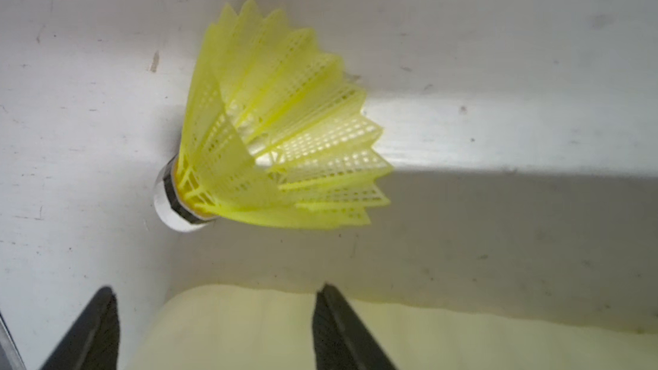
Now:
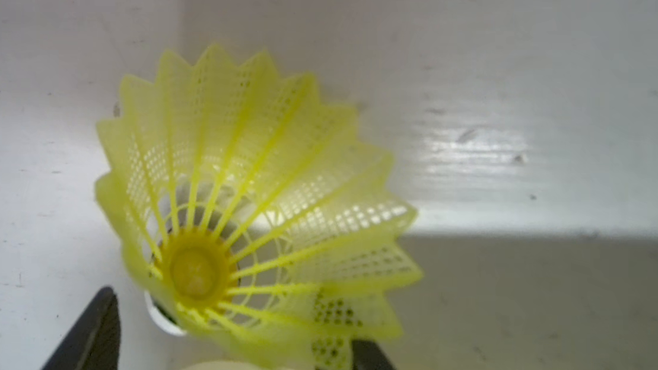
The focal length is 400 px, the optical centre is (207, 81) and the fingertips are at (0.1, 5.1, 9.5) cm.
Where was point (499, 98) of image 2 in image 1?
[451, 61]
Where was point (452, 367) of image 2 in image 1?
[406, 285]
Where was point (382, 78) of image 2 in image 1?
[370, 42]
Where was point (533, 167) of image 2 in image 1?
[473, 116]
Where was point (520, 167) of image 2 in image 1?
[464, 116]
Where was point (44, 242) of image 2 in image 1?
[70, 176]
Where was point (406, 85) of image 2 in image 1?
[386, 48]
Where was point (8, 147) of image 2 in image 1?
[53, 87]
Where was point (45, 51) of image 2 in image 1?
[102, 4]
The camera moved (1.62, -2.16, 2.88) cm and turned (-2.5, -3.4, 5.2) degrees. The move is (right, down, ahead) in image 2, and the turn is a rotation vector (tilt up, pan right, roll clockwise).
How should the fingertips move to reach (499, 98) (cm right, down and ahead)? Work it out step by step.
Match in image 1: (451, 61)
Lens distortion: small
With the camera's turn undone = (451, 61) rotated by (2.5, 3.4, -5.2) degrees = (482, 18)
Disparity in y = 18 - 98 = -80 px
Pixels from centre = 18 - 81 = -63 px
Depth = (focal length * move down - pixels from centre * move ahead) / disparity = (400 * (-2.16) - (-63) * 2.88) / (-80) = (-864 - (-181.44)) / (-80) = -682.56 / (-80) = 8.5 cm
Right of the camera = (x - centre x) * depth / focal length = (499 - 207) * 8.5 / 400 = 6.2 cm
Down from the camera = (y - centre y) * depth / focal length = (98 - 81) * 8.5 / 400 = 0.4 cm
Offset = (right, down, depth) - fingertips = (6.2, 0.4, 8.5) - (0.1, 5.1, 9.5) = (6.1, -4.7, -1.0) cm
Between the fingers? no
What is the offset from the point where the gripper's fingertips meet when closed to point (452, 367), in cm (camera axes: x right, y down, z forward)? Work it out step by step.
Match in image 1: (406, 285)
Lens distortion: small
With the camera's turn undone = (406, 285) rotated by (2.5, 3.4, -5.2) degrees = (449, 250)
Disparity in y = 250 - 367 = -117 px
Pixels from centre = 250 - 81 = 169 px
Depth = (focal length * move down - pixels from centre * move ahead) / disparity = (400 * (-2.16) - 169 * 2.88) / (-117) = (-864 - 486.72) / (-117) = -1350.72 / (-117) = 11.5 cm
Right of the camera ≈ 7.1 cm
Down from the camera ≈ 7.7 cm
Offset = (right, down, depth) - fingertips = (7.1, 7.7, 11.5) - (0.1, 5.1, 9.5) = (7.0, 2.6, 2.0) cm
Between the fingers? no
